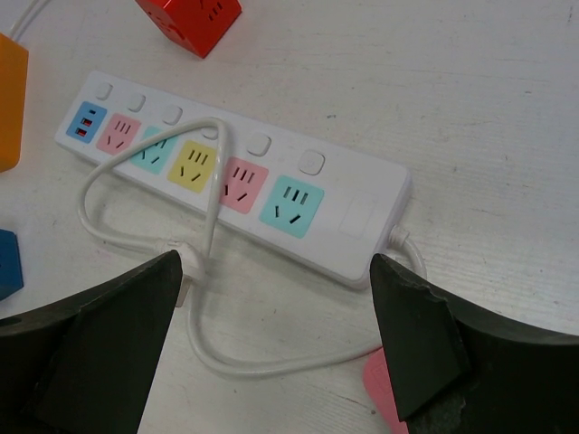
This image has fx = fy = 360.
Question: how much to nudge the hand left or right for the white power strip located at (x=353, y=217)
Answer: 1.7 inches to the right

Question: How far in front of the end effector tip, along its axis, is the white power strip located at (x=353, y=217)?
Answer: Approx. 2.1 inches

